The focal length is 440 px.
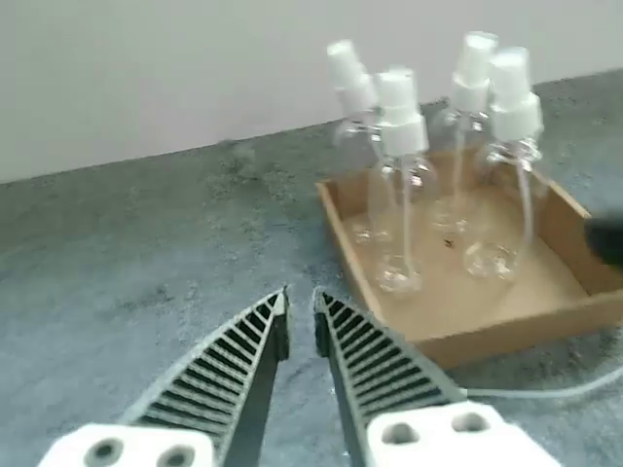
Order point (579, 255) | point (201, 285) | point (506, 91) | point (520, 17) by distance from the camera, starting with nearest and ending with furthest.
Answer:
point (506, 91) → point (579, 255) → point (201, 285) → point (520, 17)

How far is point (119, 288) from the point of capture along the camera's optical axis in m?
0.34

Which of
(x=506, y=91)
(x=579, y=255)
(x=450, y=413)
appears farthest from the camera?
(x=579, y=255)

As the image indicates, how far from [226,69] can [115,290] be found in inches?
9.03

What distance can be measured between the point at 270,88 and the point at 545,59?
0.29 m

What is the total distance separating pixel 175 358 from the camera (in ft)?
0.93

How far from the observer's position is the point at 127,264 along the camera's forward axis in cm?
35.4

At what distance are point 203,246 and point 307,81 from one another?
7.97 inches

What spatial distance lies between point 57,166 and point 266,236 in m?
0.26

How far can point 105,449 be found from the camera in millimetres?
73

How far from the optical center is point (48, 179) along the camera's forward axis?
0.46 m

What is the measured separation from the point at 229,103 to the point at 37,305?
0.822ft

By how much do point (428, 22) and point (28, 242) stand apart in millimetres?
418

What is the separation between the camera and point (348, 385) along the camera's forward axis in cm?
9.0

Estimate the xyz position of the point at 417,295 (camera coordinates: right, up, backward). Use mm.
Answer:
(72, -42, -297)

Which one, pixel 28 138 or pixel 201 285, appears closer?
pixel 201 285

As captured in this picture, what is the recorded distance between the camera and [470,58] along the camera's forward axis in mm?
250

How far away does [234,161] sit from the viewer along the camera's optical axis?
0.44 meters

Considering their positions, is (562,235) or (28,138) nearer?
(562,235)

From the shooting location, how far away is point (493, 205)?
35.2 cm

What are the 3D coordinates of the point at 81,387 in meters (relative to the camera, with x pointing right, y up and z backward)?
(-0.144, -0.097, -0.277)

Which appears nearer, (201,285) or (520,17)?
(201,285)

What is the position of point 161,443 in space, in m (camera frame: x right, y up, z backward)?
(-0.025, -0.034, -0.072)
